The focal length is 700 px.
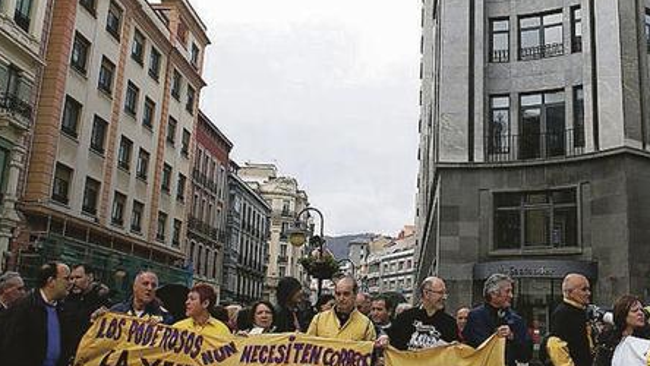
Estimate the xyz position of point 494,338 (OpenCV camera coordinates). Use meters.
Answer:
(1.67, 1.53, 6.84)

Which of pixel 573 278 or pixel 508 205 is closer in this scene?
pixel 573 278

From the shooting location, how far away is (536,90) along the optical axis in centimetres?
2804

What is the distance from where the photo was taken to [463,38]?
96.0 feet

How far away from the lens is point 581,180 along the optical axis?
25786 millimetres

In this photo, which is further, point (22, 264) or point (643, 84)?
point (22, 264)

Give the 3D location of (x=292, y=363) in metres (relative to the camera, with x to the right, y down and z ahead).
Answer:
(-0.28, 1.76, 7.19)

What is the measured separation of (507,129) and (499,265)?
591 centimetres

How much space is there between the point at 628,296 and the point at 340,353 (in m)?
3.02

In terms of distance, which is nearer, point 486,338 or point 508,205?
point 486,338

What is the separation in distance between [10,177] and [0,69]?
4.87m

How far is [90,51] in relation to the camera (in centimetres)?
3994

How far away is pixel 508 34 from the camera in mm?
29252

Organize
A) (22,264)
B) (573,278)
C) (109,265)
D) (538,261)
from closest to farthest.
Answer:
(573,278) → (538,261) → (22,264) → (109,265)

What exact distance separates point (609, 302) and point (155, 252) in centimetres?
3301

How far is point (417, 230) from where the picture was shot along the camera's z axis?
64.0m

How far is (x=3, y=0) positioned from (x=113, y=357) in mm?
29882

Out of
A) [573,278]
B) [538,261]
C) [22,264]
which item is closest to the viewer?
[573,278]

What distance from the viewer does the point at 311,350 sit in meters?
7.22

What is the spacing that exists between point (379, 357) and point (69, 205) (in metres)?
33.6

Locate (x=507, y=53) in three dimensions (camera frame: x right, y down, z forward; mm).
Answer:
(7810, -5537, 29107)

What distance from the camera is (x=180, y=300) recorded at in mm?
11493

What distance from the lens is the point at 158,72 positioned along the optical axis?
5001cm
